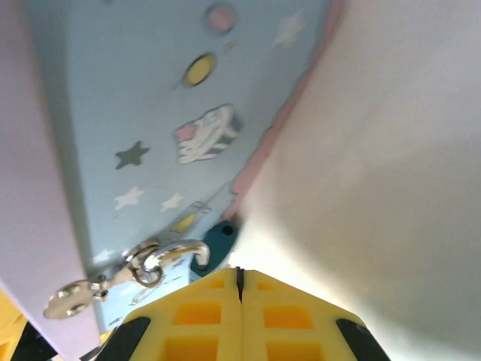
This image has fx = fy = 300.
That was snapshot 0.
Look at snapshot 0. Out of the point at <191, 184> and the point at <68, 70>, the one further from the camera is the point at <191, 184>.
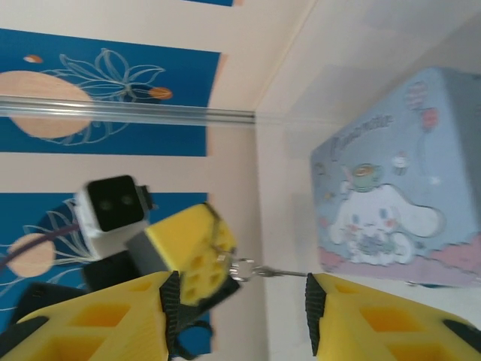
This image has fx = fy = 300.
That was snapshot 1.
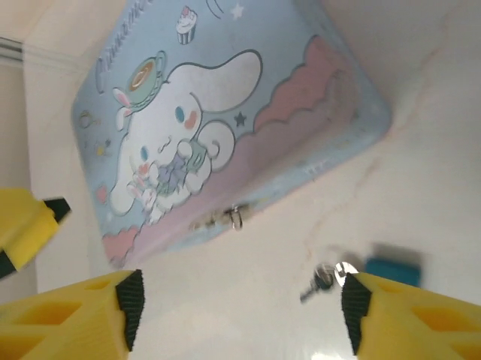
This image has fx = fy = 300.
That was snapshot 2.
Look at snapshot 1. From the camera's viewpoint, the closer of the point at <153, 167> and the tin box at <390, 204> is the tin box at <390, 204>.
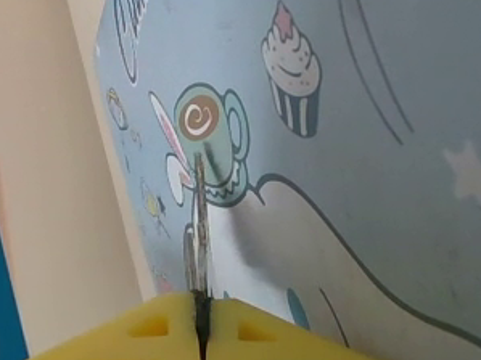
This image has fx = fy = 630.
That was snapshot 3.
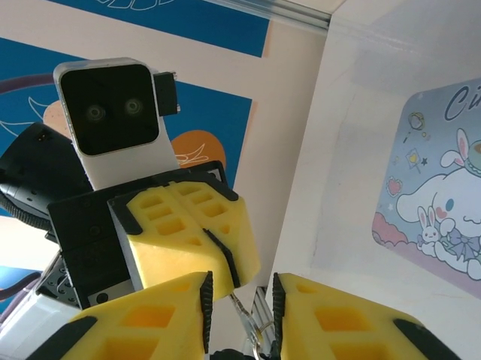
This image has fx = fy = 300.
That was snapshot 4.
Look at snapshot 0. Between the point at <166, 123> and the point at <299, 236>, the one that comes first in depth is the point at <166, 123>.
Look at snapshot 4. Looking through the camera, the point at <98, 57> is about 70.6 centimeters away.
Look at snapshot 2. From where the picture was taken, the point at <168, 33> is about 14.0 centimeters away.
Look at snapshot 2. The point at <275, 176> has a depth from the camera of 10.8 centimeters.
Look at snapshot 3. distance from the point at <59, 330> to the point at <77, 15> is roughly 35.4 centimeters
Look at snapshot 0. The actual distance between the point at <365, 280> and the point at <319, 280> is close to 1.8 centimeters.
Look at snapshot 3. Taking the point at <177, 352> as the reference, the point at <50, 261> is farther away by 65.1 centimeters.
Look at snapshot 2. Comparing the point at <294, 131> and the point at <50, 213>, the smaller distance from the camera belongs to the point at <294, 131>.
